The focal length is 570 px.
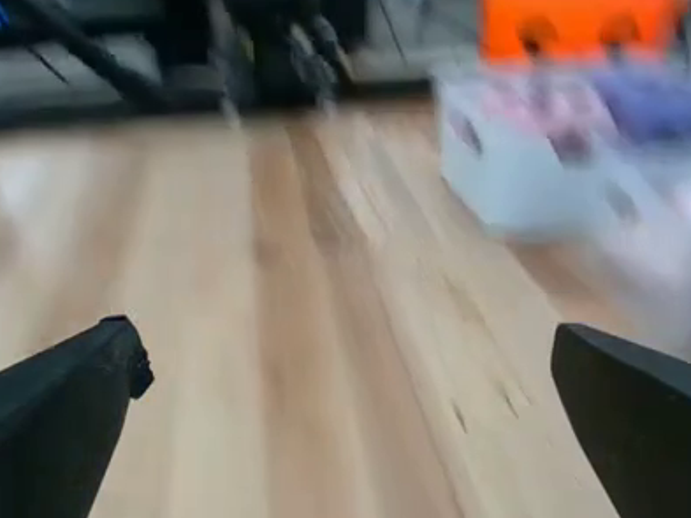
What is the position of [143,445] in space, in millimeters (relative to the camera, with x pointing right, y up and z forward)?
(-95, -87, 262)

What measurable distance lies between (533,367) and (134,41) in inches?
34.40

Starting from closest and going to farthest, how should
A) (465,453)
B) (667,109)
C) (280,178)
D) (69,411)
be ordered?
(69,411), (465,453), (667,109), (280,178)

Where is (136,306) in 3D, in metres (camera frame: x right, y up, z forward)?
(-0.130, -0.029, 0.346)

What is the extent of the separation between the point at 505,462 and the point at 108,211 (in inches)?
13.40

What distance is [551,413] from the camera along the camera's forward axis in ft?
0.946

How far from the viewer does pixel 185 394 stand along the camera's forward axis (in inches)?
11.38

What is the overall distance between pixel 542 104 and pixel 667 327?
6.79 inches

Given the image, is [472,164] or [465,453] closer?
[465,453]

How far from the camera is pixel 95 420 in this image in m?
0.087

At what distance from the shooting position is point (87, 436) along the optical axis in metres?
0.085

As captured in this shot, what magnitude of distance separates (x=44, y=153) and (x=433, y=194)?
37.4 cm

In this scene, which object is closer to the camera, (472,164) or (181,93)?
(472,164)

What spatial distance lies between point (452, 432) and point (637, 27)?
41.4cm

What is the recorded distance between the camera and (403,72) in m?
0.686

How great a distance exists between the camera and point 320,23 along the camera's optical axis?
24.16 inches

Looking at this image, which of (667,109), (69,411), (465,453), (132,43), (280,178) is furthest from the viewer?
(132,43)

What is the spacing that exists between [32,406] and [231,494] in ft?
0.631

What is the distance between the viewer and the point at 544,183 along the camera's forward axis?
38.9cm

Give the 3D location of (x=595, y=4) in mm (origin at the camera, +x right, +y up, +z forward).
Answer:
(207, 213, 491)

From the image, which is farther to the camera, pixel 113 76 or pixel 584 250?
pixel 113 76

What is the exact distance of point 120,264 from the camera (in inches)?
15.12

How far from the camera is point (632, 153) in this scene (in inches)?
15.99
